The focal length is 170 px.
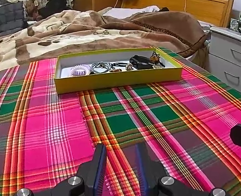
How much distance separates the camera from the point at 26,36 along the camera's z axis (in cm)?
107.8

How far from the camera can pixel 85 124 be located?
250 mm

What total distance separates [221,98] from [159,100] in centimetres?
14.7

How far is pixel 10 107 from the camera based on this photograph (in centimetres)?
28.0

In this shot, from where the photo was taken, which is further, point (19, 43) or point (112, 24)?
point (112, 24)

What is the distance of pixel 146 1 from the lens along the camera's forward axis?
1714mm

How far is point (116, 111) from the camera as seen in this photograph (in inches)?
10.93

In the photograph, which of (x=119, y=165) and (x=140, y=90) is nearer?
(x=119, y=165)

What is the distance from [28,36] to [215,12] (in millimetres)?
1484

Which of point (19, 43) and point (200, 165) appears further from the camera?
point (19, 43)

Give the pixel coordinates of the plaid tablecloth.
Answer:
[58, 132]

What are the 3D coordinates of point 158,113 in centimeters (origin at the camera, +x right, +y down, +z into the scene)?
(6.4, 2.5, 27.6)

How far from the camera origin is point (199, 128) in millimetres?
243

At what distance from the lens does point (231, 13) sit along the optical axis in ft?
3.352

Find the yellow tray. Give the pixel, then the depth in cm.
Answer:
(119, 79), 34.0 cm

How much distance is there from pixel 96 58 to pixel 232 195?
432 millimetres

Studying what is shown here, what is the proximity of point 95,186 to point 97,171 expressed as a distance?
0.012 metres

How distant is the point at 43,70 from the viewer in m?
0.427

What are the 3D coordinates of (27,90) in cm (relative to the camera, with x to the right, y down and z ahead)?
(-20.7, -1.8, 33.6)
